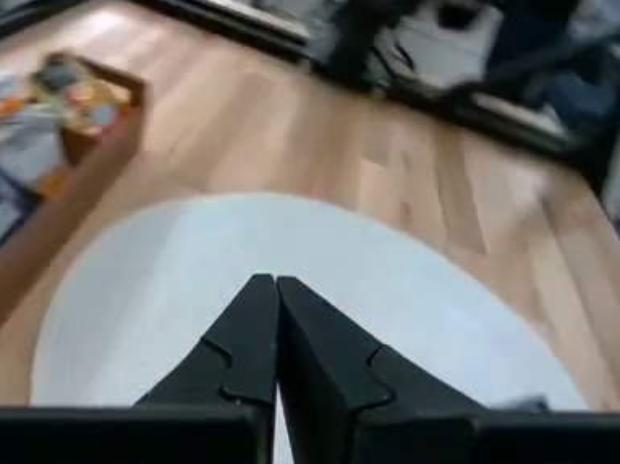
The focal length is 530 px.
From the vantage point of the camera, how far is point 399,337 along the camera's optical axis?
1.273 feet

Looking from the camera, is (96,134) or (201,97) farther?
(201,97)

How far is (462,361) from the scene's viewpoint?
393mm

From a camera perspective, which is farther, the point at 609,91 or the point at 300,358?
the point at 609,91

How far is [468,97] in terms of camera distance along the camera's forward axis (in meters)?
0.781

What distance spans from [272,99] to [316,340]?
1.936ft

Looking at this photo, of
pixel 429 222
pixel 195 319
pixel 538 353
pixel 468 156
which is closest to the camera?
pixel 195 319

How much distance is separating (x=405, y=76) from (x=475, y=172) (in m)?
0.195

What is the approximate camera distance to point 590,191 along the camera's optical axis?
75.1 cm

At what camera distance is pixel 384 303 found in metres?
0.411

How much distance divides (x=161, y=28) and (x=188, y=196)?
15.32 inches

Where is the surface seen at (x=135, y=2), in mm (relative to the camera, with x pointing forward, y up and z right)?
(746, 346, -262)

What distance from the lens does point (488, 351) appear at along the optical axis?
1.352ft

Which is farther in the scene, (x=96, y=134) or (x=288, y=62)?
(x=288, y=62)

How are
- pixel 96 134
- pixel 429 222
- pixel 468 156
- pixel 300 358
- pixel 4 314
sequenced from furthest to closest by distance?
pixel 468 156 > pixel 429 222 > pixel 96 134 > pixel 4 314 > pixel 300 358

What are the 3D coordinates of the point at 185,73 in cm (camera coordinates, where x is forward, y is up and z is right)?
(60.7, 19.0, -15.0)

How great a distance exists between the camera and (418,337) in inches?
15.58

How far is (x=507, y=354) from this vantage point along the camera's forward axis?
41.7 cm

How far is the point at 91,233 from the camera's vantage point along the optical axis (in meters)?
0.350

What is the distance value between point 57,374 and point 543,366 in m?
0.344

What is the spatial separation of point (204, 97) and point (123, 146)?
19.3 cm

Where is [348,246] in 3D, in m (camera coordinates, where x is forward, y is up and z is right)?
(0.451, -0.012, 0.031)

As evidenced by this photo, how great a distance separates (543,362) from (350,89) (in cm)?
46.1
